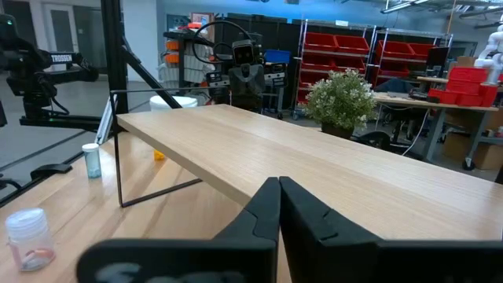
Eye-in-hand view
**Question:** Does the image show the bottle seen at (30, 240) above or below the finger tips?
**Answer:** In the image, the bottle seen at (30, 240) is below the finger tips.

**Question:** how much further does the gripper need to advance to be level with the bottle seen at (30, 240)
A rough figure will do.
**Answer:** Something like 11 cm.

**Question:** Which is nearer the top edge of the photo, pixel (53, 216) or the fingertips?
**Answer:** The fingertips are closer to the top edge than pixel (53, 216).

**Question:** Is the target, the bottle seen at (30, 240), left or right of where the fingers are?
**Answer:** Should be left.

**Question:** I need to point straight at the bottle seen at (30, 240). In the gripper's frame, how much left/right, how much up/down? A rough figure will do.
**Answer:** It's 24 cm left and 13 cm down in the gripper's frame.

